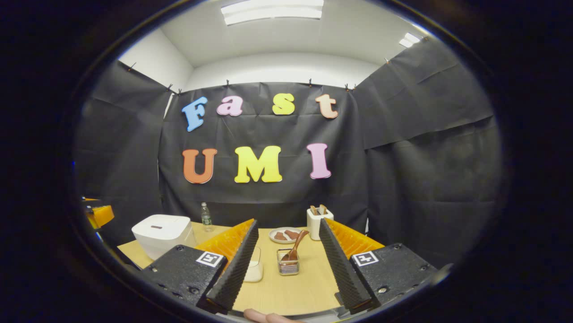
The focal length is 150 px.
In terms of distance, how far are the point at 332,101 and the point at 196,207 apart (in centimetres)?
162.9

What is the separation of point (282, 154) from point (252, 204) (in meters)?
0.50

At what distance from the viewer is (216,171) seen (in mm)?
1005

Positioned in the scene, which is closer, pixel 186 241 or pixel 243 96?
pixel 186 241

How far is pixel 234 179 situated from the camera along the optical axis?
3.413ft

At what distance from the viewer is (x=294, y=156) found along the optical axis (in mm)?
1123

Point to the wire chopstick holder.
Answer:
[288,267]

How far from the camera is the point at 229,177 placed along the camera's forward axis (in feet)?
3.39

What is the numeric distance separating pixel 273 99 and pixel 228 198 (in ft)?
3.43

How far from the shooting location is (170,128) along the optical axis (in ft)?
2.96

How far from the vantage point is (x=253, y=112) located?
1.13 metres

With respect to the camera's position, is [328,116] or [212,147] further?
[328,116]

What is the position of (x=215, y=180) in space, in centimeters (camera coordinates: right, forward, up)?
(-55.6, 99.9, -13.6)

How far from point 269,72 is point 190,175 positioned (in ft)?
4.61

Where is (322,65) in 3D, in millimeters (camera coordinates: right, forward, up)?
(469, 1451, 1527)

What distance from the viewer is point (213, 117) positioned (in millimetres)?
1028

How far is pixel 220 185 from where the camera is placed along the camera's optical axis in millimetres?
1005

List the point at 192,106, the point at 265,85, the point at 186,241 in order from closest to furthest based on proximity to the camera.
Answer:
the point at 186,241, the point at 192,106, the point at 265,85
